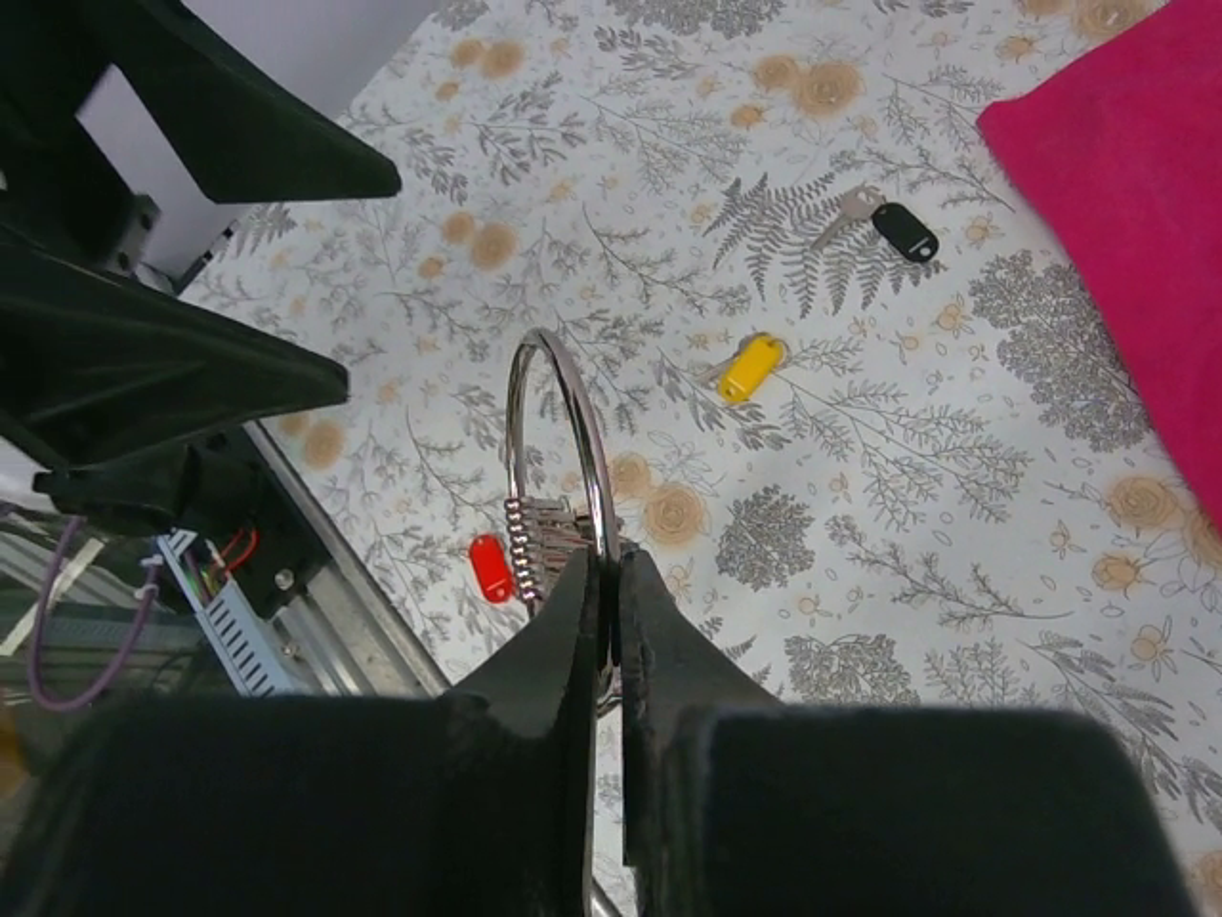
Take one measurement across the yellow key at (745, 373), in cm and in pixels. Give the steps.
True span: about 4.9 cm
Endpoints: (724, 398), (776, 339)
Apparent span = sqrt((776 - 724)^2 + (398 - 339)^2) = 79 px
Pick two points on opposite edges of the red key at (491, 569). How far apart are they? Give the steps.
True span: about 4.7 cm
Endpoints: (480, 535), (501, 601)
Apparent span = sqrt((501 - 480)^2 + (601 - 535)^2) = 69 px
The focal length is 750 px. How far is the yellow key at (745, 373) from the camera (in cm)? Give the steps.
Depth = focal length * true span / apparent span = 750 * 4.9 / 79 = 46.5 cm
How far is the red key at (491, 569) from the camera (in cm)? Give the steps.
Depth = focal length * true span / apparent span = 750 * 4.7 / 69 = 51.1 cm
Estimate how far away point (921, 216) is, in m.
0.463
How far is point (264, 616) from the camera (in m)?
0.549
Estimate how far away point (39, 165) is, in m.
0.215
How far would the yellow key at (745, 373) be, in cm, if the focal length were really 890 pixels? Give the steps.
Depth = focal length * true span / apparent span = 890 * 4.9 / 79 = 55.2 cm
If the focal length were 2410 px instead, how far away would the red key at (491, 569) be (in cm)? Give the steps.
Depth = focal length * true span / apparent span = 2410 * 4.7 / 69 = 164.2 cm
